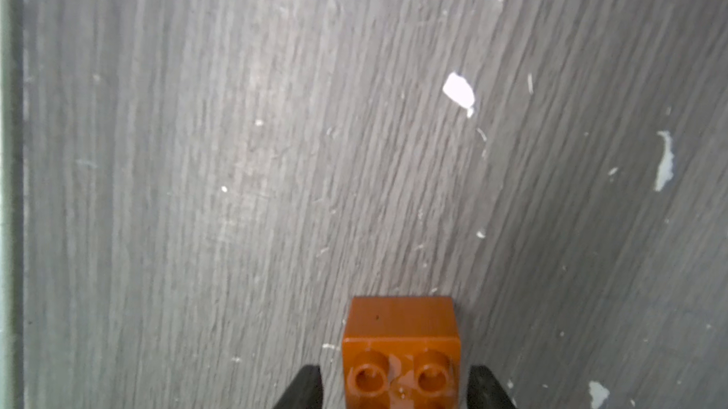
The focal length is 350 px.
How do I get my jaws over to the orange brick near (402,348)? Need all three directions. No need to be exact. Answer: You'd move 2 mm left, 13 mm up and 1 mm back.
